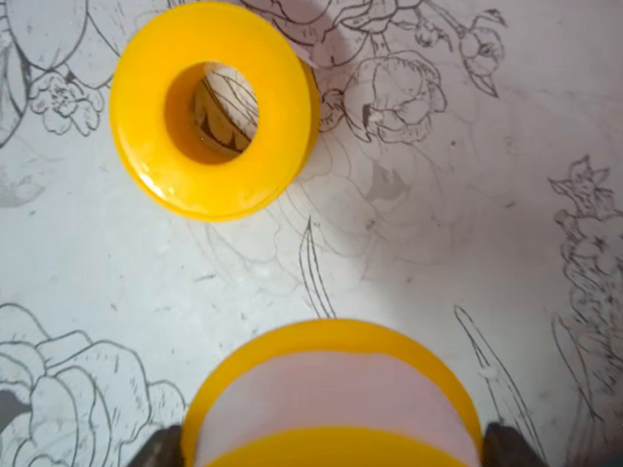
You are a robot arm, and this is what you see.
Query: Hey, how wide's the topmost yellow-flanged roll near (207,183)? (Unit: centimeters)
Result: Somewhere near 5.8 centimeters.
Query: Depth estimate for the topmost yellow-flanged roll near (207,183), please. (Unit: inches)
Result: It's roughly 5.8 inches from the lens.
